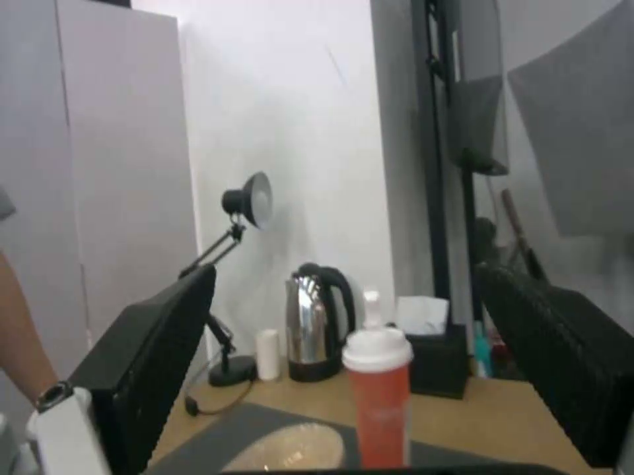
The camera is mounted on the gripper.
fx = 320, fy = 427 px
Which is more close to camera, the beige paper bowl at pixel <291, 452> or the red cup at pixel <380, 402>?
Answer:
the red cup
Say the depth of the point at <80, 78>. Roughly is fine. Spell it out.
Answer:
one hundred twelve centimetres
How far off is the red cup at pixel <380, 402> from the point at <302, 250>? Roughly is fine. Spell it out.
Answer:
sixty-seven centimetres
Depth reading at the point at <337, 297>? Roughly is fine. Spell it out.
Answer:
ninety-three centimetres
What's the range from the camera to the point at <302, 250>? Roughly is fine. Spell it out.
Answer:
one hundred three centimetres
